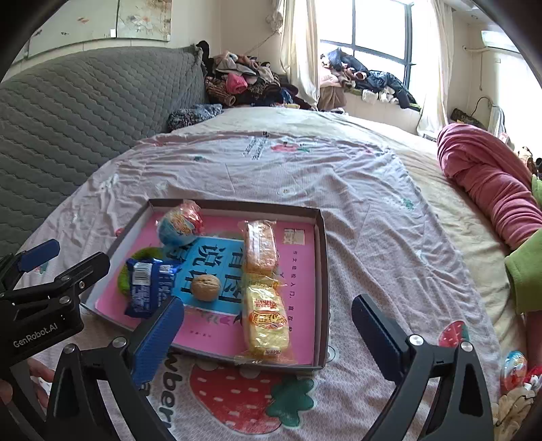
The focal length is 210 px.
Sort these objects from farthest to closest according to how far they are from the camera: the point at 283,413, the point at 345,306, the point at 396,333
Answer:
the point at 345,306
the point at 283,413
the point at 396,333

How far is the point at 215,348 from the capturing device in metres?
0.188

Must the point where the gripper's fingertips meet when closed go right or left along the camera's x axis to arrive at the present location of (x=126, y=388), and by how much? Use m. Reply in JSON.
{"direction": "left", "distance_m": 0.045}

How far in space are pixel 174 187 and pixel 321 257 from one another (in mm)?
330

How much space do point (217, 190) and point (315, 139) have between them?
17.31 inches

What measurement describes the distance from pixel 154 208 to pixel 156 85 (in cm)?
96.9

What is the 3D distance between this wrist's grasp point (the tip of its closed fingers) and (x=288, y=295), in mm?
113

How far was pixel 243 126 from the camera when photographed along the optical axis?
833 mm

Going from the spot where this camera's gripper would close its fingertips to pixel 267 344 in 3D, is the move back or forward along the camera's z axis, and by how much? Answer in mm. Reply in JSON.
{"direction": "forward", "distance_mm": 33}

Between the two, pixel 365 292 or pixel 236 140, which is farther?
pixel 236 140

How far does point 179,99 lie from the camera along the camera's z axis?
0.980 metres

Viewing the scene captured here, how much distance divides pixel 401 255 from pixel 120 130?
41.47 inches

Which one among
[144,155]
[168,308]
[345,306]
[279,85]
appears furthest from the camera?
[279,85]

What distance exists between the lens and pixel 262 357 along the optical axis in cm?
15.9

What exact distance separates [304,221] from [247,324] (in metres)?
0.193

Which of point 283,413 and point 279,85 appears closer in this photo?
point 283,413

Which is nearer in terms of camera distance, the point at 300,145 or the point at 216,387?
the point at 216,387

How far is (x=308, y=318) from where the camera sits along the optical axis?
0.694 feet

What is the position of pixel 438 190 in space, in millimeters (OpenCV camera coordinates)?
(503, -140, 454)

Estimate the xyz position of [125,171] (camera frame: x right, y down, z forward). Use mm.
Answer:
(-425, -194, 488)

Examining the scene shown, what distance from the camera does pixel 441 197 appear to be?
0.424 metres

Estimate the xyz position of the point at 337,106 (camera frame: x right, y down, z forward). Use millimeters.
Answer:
(812, -1545, 2009)

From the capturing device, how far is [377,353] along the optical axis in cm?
7.5

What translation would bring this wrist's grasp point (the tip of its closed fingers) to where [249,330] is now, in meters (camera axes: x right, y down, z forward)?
(-0.018, 0.046, 0.043)

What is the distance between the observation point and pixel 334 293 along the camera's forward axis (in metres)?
0.240

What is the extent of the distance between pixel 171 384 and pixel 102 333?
12.1cm

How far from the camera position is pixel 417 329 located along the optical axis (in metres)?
0.187
